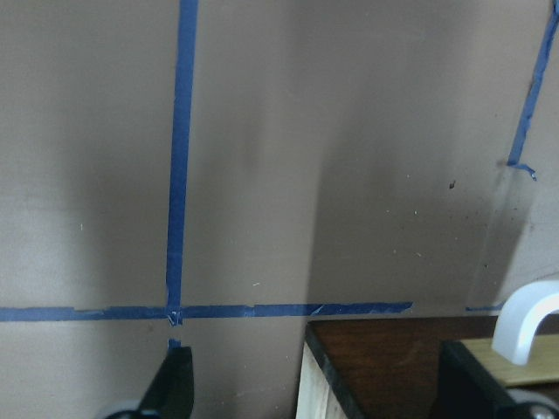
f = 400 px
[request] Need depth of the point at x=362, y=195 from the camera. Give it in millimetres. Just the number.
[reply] 288
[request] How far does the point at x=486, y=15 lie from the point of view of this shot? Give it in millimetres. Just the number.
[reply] 270
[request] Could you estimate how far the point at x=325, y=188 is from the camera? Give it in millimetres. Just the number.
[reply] 280
